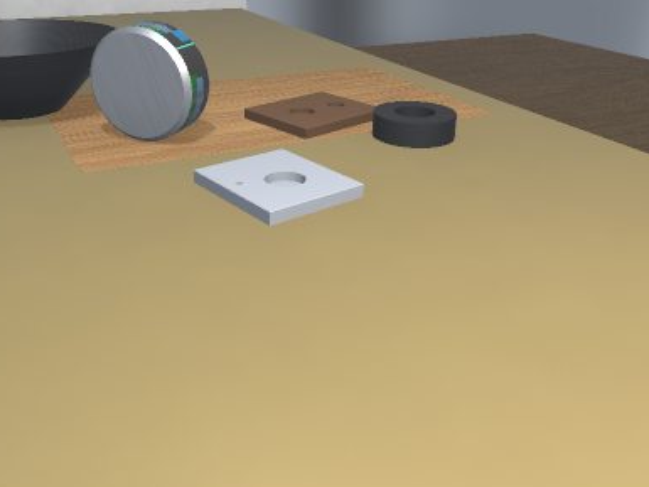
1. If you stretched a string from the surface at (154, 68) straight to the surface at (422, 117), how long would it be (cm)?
21.0cm.
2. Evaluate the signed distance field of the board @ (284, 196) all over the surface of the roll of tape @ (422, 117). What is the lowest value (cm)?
8.5cm.
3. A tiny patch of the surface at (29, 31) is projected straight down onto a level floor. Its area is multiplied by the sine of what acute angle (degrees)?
39°.
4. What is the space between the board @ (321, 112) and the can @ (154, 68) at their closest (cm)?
5.5cm.
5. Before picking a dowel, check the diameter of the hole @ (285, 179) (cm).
2.6cm.
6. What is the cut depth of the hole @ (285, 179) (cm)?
0.6cm.
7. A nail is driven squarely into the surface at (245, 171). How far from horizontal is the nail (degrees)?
90°.
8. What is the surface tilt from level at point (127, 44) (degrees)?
90°.
